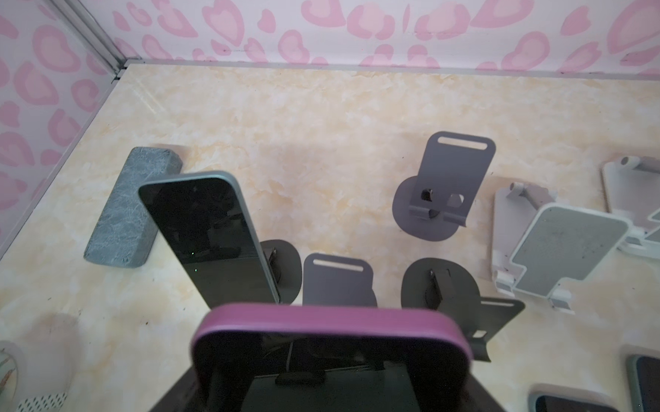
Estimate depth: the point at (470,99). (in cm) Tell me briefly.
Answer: Close to 38.5 cm.
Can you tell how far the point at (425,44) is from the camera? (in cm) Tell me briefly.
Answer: Roughly 41.3 cm from the viewpoint.
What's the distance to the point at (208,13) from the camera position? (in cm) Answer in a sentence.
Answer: That's 42.9 cm.
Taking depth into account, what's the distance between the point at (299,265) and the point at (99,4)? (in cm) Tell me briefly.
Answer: 58.2 cm
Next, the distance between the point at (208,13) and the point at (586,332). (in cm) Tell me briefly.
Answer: Straight line: 65.7 cm.
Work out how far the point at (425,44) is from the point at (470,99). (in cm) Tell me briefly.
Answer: Roughly 11.4 cm.
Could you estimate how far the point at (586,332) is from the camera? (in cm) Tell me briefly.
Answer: Maybe 25.4 cm.
